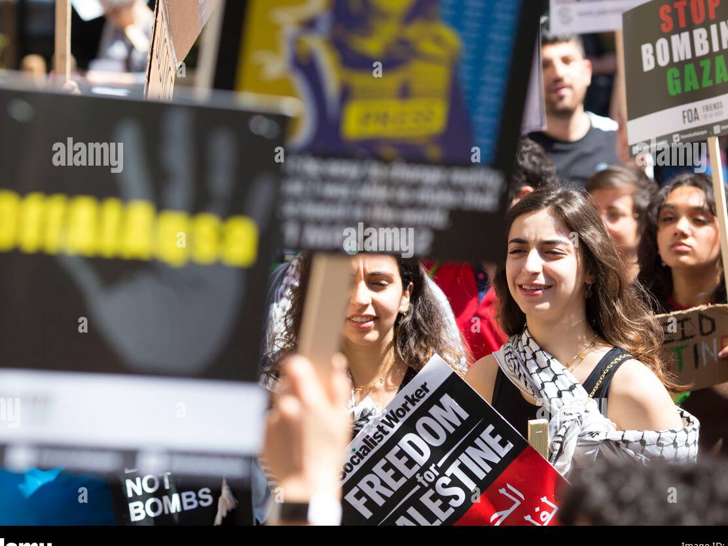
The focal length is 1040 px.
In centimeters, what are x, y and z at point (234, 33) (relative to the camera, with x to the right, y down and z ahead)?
(-21, -39, 171)

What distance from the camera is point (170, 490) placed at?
2.67 m

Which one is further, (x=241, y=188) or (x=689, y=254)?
(x=689, y=254)

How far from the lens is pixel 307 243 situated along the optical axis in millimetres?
1670

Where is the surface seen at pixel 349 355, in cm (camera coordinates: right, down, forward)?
(-4, 25, 309)

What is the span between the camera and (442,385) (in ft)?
8.32

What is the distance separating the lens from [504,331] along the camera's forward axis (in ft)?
10.2

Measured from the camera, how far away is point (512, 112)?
5.79ft

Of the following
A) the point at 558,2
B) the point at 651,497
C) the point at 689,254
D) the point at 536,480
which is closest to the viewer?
the point at 651,497

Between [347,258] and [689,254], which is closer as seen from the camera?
[347,258]

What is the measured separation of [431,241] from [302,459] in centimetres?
44

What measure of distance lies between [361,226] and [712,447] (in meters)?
2.02

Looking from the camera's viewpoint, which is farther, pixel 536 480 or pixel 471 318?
pixel 471 318

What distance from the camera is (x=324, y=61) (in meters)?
1.71

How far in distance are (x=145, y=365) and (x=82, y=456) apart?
172 mm

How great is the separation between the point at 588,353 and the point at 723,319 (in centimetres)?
73

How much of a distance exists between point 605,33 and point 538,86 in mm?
3591

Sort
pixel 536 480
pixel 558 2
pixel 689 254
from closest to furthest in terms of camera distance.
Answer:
pixel 536 480
pixel 689 254
pixel 558 2

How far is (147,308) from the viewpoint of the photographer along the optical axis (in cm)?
169

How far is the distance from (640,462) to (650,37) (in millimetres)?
1815

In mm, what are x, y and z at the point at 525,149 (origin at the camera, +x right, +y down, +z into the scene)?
(631, -482, 4041)

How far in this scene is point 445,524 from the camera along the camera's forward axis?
8.18ft

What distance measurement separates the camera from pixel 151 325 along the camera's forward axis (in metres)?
1.69
